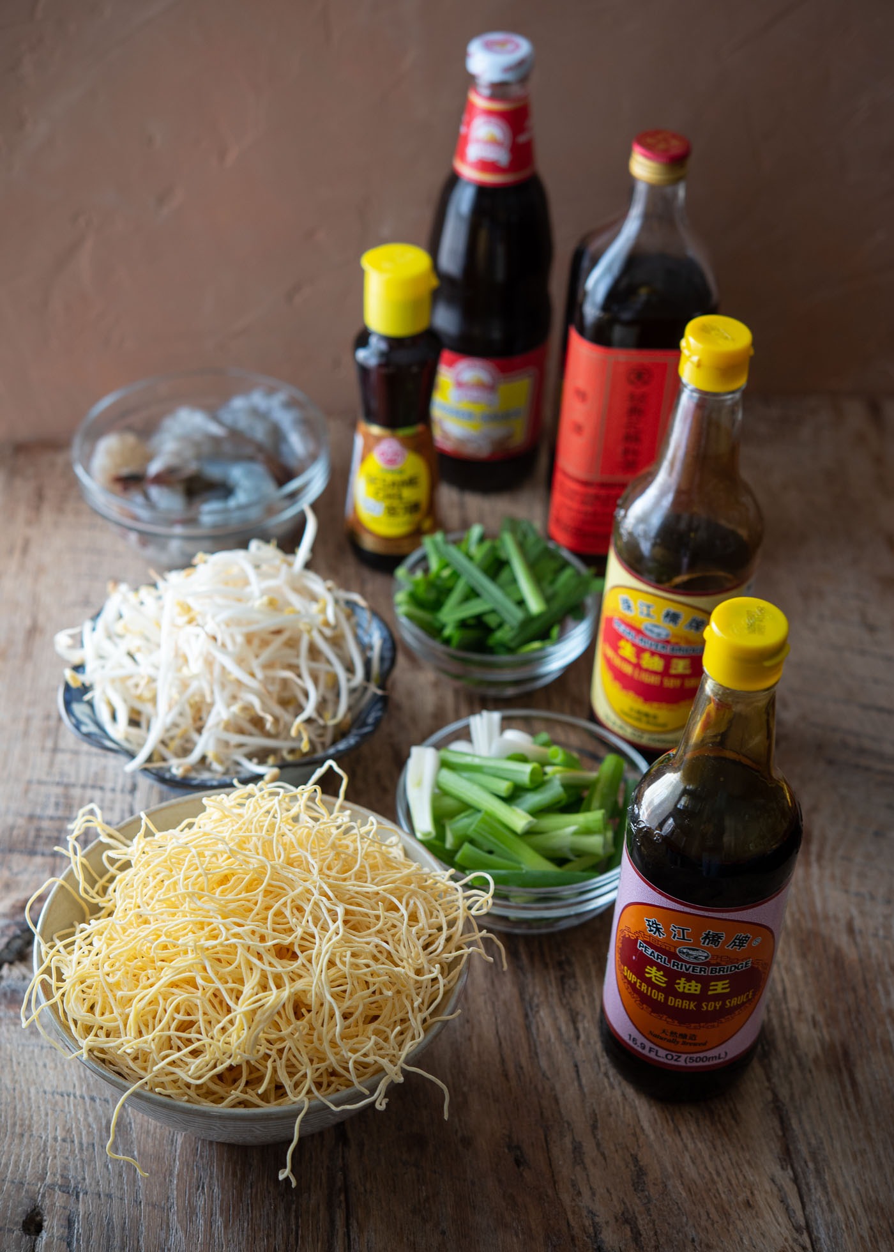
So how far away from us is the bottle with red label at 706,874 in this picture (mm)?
641 mm.

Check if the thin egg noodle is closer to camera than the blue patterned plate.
Yep.

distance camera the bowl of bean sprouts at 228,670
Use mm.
836 mm.

